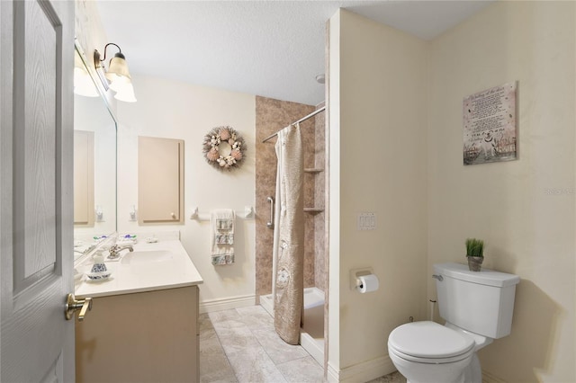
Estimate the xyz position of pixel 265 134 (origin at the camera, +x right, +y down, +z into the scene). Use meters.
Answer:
(-0.26, -0.65, 3.12)

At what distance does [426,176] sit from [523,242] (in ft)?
2.44

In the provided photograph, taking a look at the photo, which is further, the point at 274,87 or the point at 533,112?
the point at 274,87

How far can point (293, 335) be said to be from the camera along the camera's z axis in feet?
7.36

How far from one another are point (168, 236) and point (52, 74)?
221cm

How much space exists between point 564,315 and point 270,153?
2597mm

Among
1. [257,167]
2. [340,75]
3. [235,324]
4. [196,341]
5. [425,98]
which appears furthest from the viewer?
[257,167]

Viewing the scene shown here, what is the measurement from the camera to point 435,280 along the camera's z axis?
2031 mm

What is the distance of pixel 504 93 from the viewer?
5.44 ft

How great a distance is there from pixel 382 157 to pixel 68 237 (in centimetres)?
176

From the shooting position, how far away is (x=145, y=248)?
224 cm

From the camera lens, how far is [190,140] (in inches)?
111

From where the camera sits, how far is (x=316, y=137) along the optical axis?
342cm

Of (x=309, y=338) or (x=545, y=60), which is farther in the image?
(x=309, y=338)

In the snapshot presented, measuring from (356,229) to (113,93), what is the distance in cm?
223

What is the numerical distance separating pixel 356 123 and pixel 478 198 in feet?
3.06

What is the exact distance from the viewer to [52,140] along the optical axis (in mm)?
638

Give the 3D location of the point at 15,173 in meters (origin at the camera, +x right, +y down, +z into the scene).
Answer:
(-0.47, -0.03, 0.47)

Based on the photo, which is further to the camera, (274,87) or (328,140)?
(274,87)

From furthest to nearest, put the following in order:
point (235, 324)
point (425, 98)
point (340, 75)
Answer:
1. point (235, 324)
2. point (425, 98)
3. point (340, 75)

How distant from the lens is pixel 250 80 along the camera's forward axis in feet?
8.92

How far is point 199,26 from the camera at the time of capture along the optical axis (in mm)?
1908

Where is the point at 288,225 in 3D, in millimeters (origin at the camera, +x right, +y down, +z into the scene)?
(4, 289, 2355)
